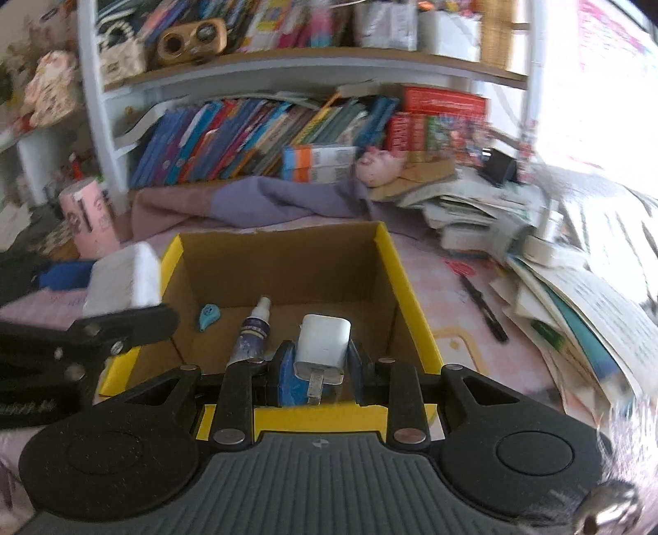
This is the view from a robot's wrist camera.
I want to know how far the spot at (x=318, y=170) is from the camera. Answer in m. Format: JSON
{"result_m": 0.62}
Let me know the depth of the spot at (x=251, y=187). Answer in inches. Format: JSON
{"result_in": 23}
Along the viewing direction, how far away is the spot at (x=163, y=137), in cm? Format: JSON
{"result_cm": 61}
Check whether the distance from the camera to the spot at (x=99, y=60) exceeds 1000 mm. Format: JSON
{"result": false}
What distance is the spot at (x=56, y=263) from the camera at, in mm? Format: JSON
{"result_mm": 133}
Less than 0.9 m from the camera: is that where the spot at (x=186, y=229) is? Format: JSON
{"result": true}
